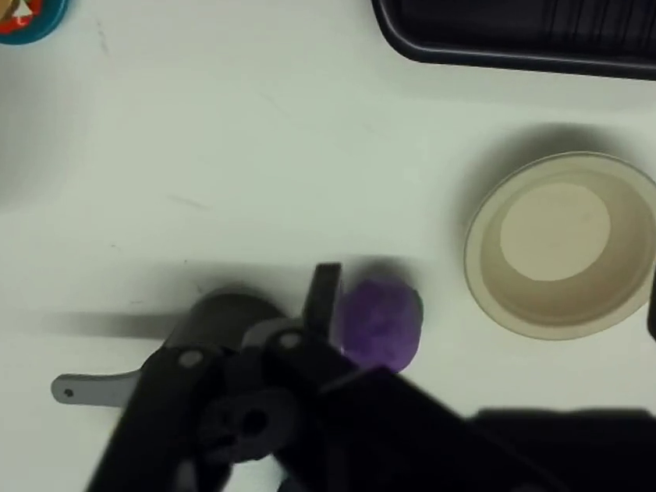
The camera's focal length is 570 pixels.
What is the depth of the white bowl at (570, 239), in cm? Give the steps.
True size ~ 15.4 cm
Edges: (518, 333), (618, 159)
Size in the image = sqrt((618 - 518)**2 + (333 - 159)**2) = 201 px
Distance = focal length * true size / size in the image = 570 * 15.4 / 201 = 43.7 cm
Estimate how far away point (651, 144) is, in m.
0.431
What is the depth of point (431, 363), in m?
0.513
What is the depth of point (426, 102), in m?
0.418
